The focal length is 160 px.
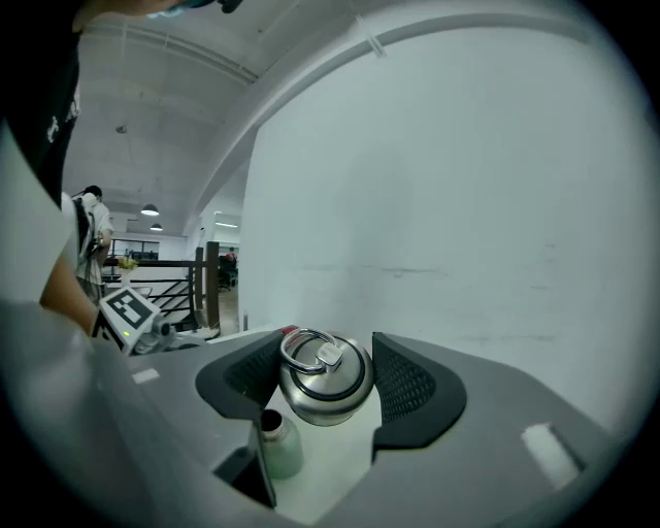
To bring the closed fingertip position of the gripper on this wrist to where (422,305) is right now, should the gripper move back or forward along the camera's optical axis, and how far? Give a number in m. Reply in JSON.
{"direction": "forward", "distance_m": 0.226}

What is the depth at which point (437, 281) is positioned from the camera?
315 millimetres

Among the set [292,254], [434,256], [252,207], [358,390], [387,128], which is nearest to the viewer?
[358,390]

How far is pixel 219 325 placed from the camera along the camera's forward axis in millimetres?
1896

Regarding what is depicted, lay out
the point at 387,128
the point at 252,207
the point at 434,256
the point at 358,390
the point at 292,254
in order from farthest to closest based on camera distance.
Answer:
the point at 252,207
the point at 292,254
the point at 387,128
the point at 434,256
the point at 358,390

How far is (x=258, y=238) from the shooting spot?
79.0 cm

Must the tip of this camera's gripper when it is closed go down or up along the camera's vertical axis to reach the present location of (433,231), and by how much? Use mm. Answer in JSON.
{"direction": "up", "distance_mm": 118}

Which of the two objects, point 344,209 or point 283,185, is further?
point 283,185

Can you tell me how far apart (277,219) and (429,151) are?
633 millimetres

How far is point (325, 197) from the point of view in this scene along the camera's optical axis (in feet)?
1.718

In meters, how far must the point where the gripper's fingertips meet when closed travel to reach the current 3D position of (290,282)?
0.531

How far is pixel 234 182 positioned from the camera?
337.0cm

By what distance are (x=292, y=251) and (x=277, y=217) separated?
202 millimetres

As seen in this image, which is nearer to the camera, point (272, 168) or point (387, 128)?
point (387, 128)

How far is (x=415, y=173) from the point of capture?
347 millimetres

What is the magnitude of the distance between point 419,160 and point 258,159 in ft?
3.289

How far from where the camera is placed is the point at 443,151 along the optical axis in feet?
0.974

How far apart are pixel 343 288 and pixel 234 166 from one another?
6.580 ft

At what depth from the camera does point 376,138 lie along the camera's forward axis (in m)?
0.409

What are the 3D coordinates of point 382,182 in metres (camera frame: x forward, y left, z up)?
(0.402, -0.148, 0.219)

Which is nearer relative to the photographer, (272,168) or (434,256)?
(434,256)

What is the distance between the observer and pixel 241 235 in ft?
3.077

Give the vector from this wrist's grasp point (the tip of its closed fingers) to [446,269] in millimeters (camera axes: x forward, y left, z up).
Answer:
(198, -271, 29)

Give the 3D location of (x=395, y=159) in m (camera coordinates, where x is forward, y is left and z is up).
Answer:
(0.377, -0.186, 0.283)

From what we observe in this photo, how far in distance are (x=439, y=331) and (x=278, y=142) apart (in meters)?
1.108

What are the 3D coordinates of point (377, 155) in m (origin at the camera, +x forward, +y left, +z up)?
(0.408, -0.146, 0.315)

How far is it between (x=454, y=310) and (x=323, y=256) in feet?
1.321
